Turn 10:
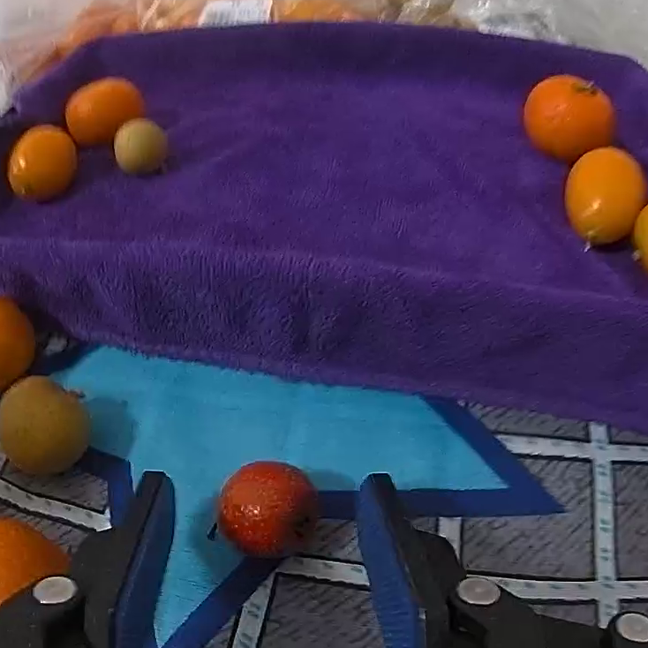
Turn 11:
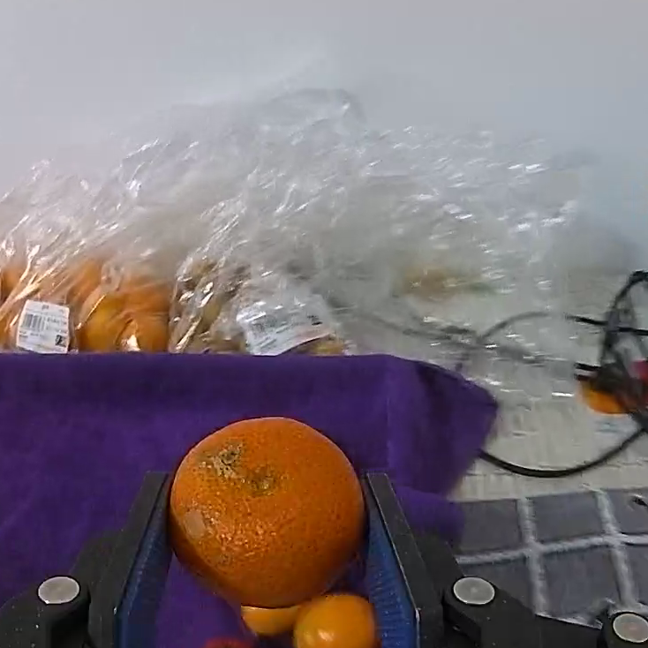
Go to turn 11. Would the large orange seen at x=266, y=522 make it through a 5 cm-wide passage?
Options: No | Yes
Yes
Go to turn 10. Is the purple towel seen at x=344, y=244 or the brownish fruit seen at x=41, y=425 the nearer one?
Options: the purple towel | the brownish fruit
the brownish fruit
